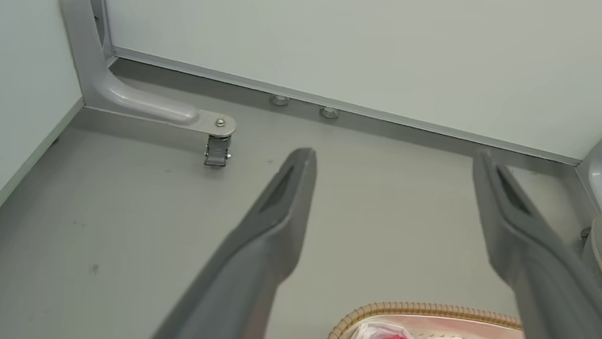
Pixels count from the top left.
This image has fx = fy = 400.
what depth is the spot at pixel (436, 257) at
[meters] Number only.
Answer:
0.630
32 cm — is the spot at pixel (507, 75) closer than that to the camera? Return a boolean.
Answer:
False
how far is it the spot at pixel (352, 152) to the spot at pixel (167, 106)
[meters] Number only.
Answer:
0.326
